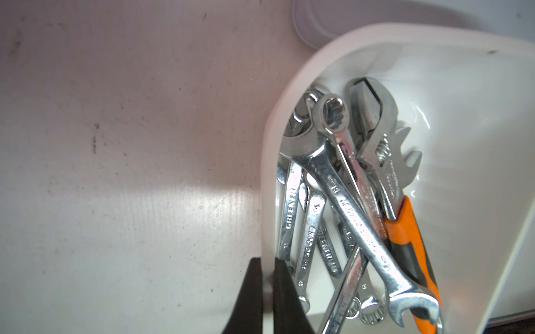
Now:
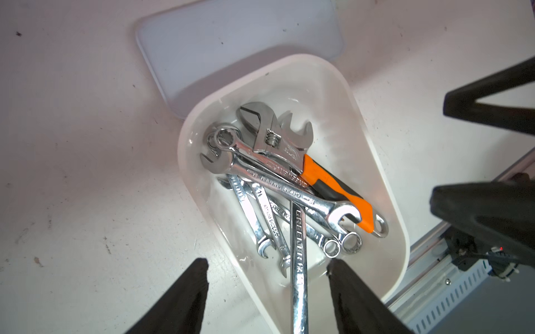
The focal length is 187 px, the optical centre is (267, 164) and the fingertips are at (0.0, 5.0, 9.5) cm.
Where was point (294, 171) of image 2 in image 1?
[380, 211]
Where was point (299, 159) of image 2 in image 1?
[397, 200]
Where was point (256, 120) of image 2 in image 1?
[376, 113]
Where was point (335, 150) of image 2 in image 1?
[428, 206]
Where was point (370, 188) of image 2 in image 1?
[457, 287]
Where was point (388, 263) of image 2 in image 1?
out of view
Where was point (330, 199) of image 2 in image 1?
[409, 275]
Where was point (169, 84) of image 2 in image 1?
out of view
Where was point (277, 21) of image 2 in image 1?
out of view
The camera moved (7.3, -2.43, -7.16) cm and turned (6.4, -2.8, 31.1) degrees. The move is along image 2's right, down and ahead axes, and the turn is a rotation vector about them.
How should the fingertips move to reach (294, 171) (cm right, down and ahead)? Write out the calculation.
In image 1: (380, 211)
Lens distortion: small
Without the rotation = (380, 211) rotated by (-6.4, 2.8, -31.1) degrees = (409, 163)
Parallax in x = 409 − 294 = 115 px
Pixels from centre = 409 − 267 = 142 px
Depth = (focal length × move right − pixels from centre × move ahead) ÷ parallax = (187 × 7.3 − 142 × (-7.16)) ÷ 115 = (1365.1 − (-1016.72)) ÷ 115 = 2381.82 ÷ 115 = 20.7 cm
Right of the camera = (x − centre x) × depth ÷ focal length = (294 − 267) × 20.7 ÷ 187 = 3.0 cm
Down from the camera = (y − centre y) × depth ÷ focal length = (171 − 164) × 20.7 ÷ 187 = 0.8 cm
From the fingertips = (right, down, depth) − fingertips = (3.0, 0.8, 20.7) − (0.0, 5.0, 9.5) = (3.0, -4.2, 11.2) cm
Between the fingers? no
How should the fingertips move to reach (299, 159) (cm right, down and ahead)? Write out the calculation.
In image 1: (397, 200)
Lens distortion: small
Without the rotation = (397, 200) rotated by (-6.4, 2.8, -31.1) degrees = (417, 144)
Parallax in x = 417 − 299 = 118 px
Pixels from centre = 417 − 267 = 150 px
Depth = (focal length × move right − pixels from centre × move ahead) ÷ parallax = (187 × 7.3 − 150 × (-7.16)) ÷ 118 = (1365.1 − (-1074)) ÷ 118 = 2439.1 ÷ 118 = 20.7 cm
Right of the camera = (x − centre x) × depth ÷ focal length = (299 − 267) × 20.7 ÷ 187 = 3.5 cm
Down from the camera = (y − centre y) × depth ÷ focal length = (159 − 164) × 20.7 ÷ 187 = -0.6 cm
From the fingertips = (right, down, depth) − fingertips = (3.5, -0.6, 20.7) − (0.0, 5.0, 9.5) = (3.5, -5.6, 11.2) cm
Between the fingers? no
